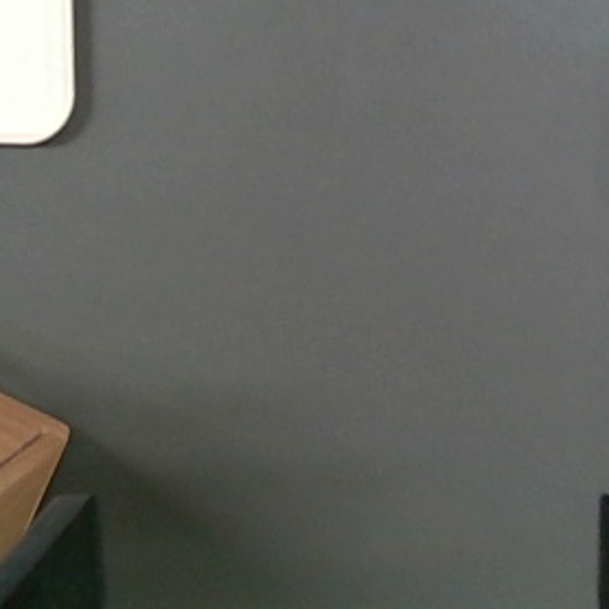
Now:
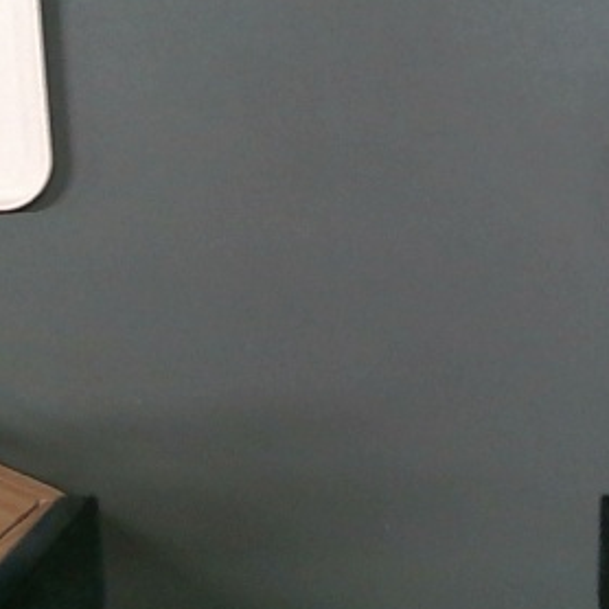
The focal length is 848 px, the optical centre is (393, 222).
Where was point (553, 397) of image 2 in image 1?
[546, 355]
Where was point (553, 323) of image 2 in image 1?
[551, 284]
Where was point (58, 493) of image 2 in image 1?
[61, 429]
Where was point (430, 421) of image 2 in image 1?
[428, 372]
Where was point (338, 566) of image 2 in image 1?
[330, 507]
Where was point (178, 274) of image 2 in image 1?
[192, 217]
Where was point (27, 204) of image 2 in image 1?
[46, 140]
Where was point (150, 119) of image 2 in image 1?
[174, 63]
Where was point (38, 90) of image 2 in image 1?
[64, 27]
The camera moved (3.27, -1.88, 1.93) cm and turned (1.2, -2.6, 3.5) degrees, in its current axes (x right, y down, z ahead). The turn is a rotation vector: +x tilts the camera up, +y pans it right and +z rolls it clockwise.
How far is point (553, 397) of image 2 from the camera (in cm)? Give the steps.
Same point in image 1: (546, 355)
Lens distortion: small
With the camera's turn undone = (546, 355) rotated by (-1.2, 2.6, -3.5) degrees = (595, 364)
Parallax in x = 595 - 553 = 42 px
Pixels from centre = 595 - 393 = 202 px
Depth = (focal length * move right - pixels from centre * move ahead) / parallax = (848 * 3.27 - 202 * 1.93) / 42 = (2772.96 - 389.86) / 42 = 2383.1 / 42 = 56.7 cm
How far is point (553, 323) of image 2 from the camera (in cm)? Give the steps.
Same point in image 1: (551, 284)
Lens distortion: small
With the camera's turn undone = (551, 284) rotated by (-1.2, 2.6, -3.5) degrees = (596, 292)
Parallax in x = 596 - 553 = 43 px
Pixels from centre = 596 - 393 = 203 px
Depth = (focal length * move right - pixels from centre * move ahead) / parallax = (848 * 3.27 - 203 * 1.93) / 43 = (2772.96 - 391.79) / 43 = 2381.17 / 43 = 55.4 cm
